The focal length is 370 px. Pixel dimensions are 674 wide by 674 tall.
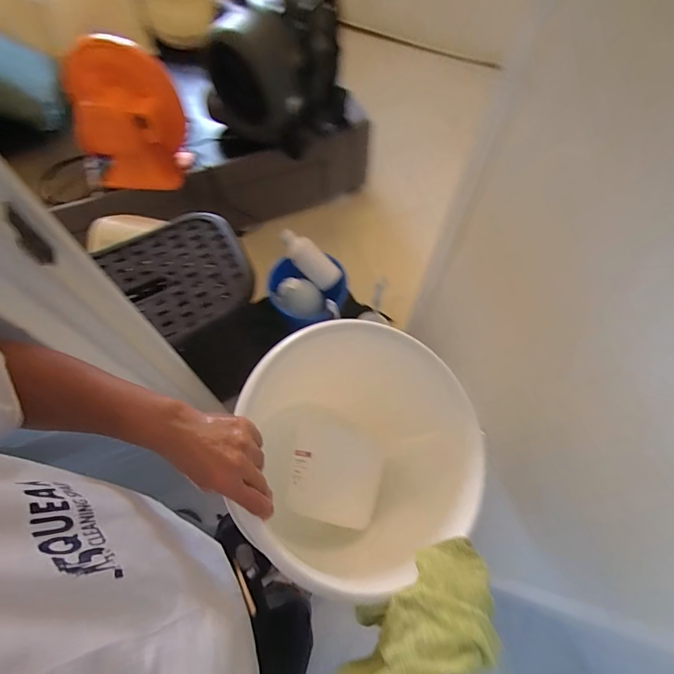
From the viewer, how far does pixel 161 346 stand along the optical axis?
2.177 feet

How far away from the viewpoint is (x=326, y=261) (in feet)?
3.895

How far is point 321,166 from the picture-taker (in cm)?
151.9

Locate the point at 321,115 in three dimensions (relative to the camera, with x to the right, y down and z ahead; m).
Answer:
(-0.056, -0.780, 1.308)

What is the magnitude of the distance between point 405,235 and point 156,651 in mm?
1529

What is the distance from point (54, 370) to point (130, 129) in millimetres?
1136

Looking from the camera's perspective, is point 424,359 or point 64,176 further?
point 64,176

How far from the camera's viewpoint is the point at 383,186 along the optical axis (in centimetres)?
157.0

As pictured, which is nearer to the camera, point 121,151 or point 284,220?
point 121,151

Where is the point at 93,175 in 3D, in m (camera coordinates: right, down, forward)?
(-0.914, -0.607, 1.396)

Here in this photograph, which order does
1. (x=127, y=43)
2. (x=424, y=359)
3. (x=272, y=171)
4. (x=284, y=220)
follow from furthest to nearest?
1. (x=284, y=220)
2. (x=272, y=171)
3. (x=127, y=43)
4. (x=424, y=359)

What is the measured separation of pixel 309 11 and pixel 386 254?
0.827m

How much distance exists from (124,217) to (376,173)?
42.26 inches

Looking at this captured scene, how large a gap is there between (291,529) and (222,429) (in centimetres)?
27.1

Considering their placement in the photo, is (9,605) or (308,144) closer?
(9,605)

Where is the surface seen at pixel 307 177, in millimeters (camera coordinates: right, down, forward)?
(-121, -666, 1549)

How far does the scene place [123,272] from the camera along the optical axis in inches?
34.75

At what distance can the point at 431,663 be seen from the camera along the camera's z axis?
295 mm

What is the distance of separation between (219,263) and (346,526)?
63.2 centimetres

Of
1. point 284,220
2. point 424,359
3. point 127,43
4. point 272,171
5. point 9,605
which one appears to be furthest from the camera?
point 284,220

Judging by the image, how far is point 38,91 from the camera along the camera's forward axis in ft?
4.801

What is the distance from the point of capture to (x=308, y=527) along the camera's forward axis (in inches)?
21.20

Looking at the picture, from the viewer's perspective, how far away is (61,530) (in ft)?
0.755
